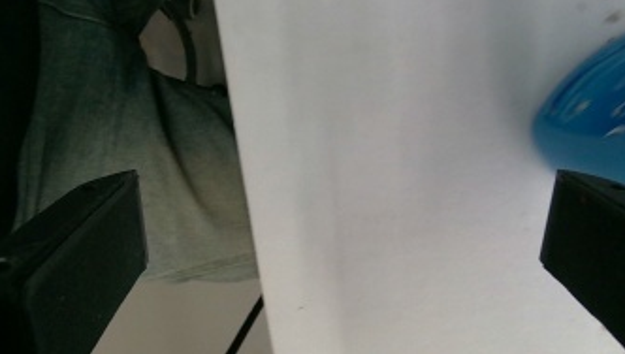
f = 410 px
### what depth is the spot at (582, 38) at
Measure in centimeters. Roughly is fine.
19

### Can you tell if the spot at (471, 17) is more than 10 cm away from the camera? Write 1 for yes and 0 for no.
1

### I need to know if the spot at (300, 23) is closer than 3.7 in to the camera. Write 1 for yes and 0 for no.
0

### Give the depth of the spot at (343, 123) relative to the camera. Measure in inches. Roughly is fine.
8

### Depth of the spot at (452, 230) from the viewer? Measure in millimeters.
217

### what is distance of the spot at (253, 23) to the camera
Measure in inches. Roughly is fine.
8

